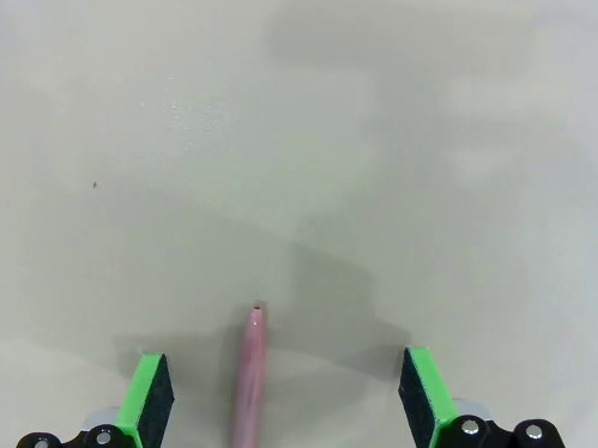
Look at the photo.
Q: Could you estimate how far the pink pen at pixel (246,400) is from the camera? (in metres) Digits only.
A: 0.149
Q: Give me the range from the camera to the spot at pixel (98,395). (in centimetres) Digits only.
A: 15.2
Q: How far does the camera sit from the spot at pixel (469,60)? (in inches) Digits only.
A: 4.5
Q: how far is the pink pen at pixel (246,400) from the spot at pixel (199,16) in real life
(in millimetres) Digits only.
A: 128
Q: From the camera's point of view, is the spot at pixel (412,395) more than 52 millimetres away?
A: Yes
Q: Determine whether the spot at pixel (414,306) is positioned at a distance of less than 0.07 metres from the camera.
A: No
